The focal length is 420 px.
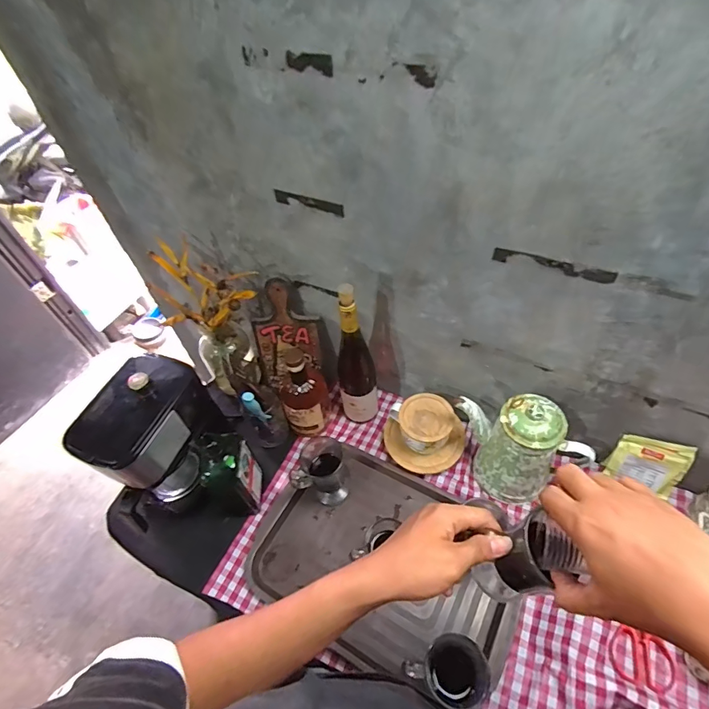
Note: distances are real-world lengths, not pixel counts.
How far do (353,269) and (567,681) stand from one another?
0.664 meters

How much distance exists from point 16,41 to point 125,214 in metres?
0.301

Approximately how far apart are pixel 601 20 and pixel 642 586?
430 millimetres

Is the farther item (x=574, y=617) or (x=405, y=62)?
(x=574, y=617)

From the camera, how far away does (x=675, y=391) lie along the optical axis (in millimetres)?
579

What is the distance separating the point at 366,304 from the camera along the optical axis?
0.739 m

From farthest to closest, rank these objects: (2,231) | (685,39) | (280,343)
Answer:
(2,231) → (280,343) → (685,39)

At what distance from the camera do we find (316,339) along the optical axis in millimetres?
849

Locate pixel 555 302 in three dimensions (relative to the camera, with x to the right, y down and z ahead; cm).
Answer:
(27.2, -7.1, 56.5)

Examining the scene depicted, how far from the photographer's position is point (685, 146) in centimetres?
38.2

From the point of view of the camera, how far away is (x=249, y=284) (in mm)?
865

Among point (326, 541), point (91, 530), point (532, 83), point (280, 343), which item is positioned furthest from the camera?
point (91, 530)

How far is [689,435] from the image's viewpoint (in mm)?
624

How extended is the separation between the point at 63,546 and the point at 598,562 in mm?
1567

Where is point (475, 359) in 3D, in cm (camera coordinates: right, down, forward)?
(20.8, 0.8, 71.7)

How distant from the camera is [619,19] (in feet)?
1.113

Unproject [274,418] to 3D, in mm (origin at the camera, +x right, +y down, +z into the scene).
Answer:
(-153, 122, 800)

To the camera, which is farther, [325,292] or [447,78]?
[325,292]

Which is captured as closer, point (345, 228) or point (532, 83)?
point (532, 83)

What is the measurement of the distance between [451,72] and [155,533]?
0.837 m

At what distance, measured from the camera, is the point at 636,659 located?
572 millimetres

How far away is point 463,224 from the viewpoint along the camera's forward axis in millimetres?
539
